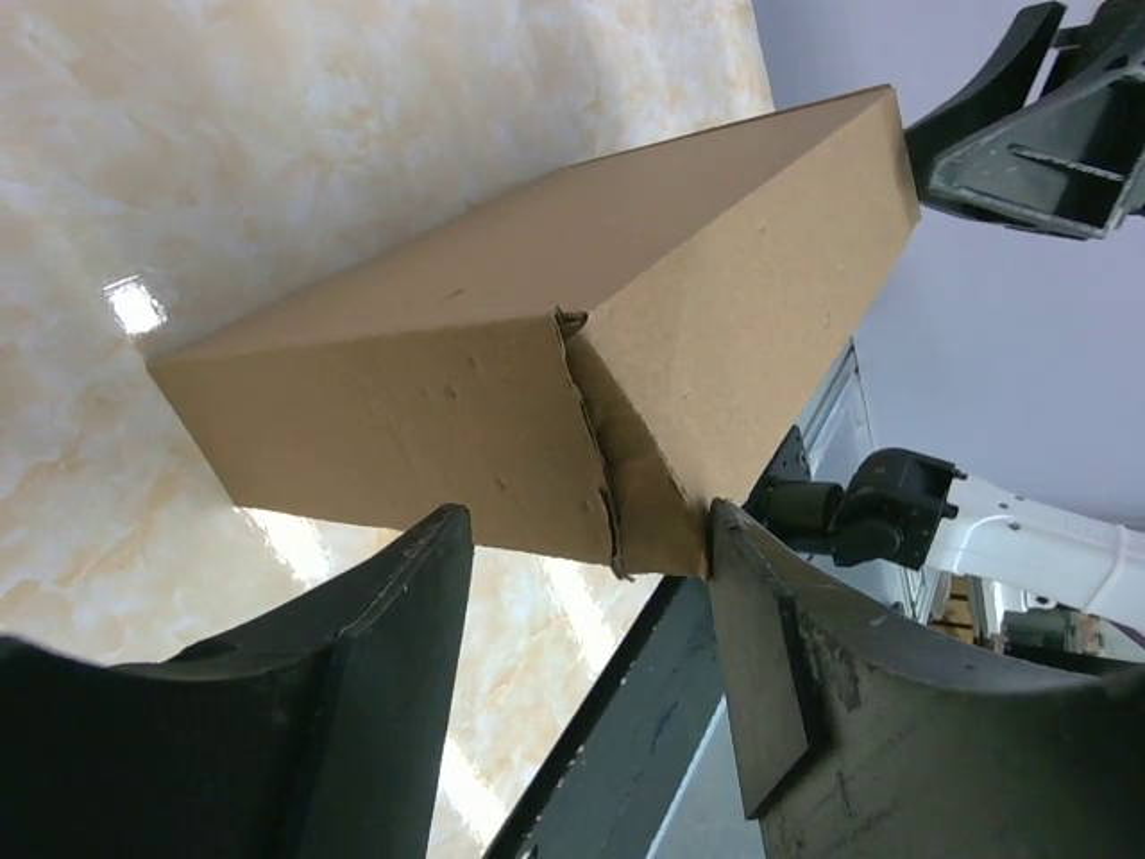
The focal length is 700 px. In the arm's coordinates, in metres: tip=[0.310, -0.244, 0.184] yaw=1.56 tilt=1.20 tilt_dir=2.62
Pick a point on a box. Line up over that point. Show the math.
Box: at (585, 358)
Going straight down, the gripper lands at: (586, 520)
Gap right in the image: about -0.020 m
Gap up in the image: about 0.030 m
Image right, in the arm's axes = (cos(yaw), sin(yaw)) = (cos(1.56), sin(1.56)) = (0.011, 1.000)
Image up, in the arm's axes = (-sin(yaw), cos(yaw)) = (-1.000, 0.011)
Move = gap right * image right + gap up * image up = -0.020 * (0.011, 1.000) + 0.030 * (-1.000, 0.011) = (-0.030, -0.020) m
Goal = tip + move = (0.310, -0.244) + (-0.030, -0.020) = (0.280, -0.264) m
Length of the move = sqrt((-0.030)^2 + (-0.020)^2) = 0.036 m
Lined up already (within 0.02 m)? 0.036 >= 0.02, so no
